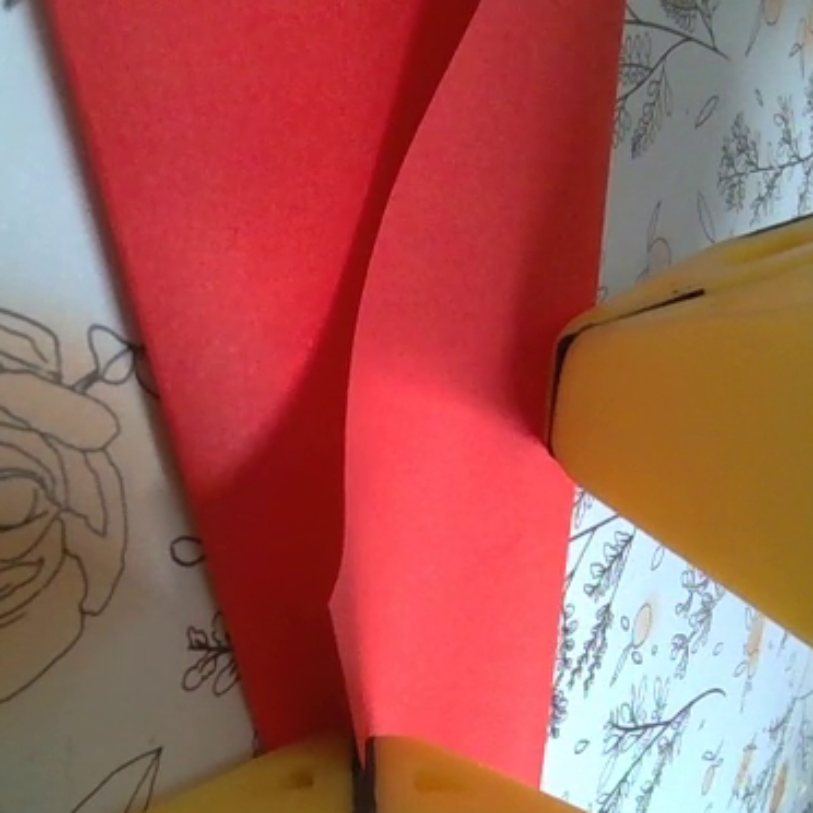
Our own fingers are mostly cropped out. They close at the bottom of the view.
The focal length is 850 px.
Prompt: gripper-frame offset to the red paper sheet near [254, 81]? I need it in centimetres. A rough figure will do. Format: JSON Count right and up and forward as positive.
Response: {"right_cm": -1, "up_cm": 7, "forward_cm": 1}

